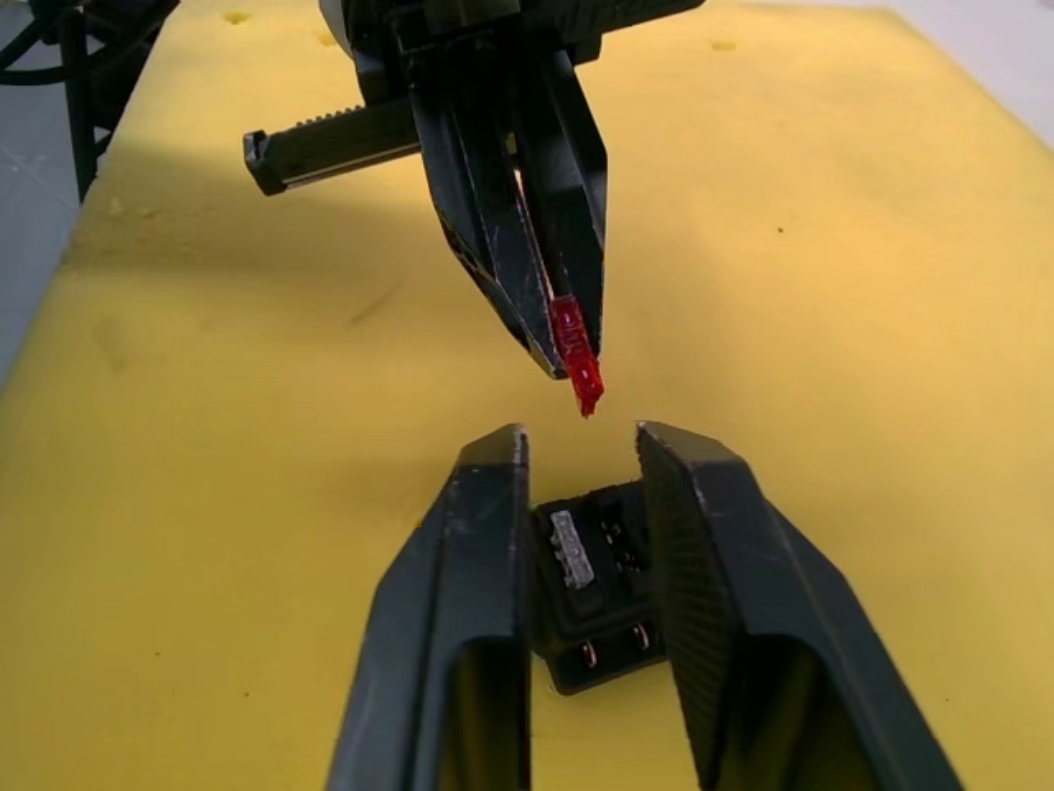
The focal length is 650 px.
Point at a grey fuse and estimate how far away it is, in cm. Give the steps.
Location: (572, 547)
Opposite edges: (555, 512), (583, 586)
Span in the image = √((583 − 555)² + (586 − 512)²) = 79 px
Real span ≈ 1.9 cm
Distance = focal length × real span ÷ span in the image = 650 × 1.9 ÷ 79 = 15.6 cm
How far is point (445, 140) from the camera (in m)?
0.134
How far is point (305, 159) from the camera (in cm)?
15.9
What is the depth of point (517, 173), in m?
0.136
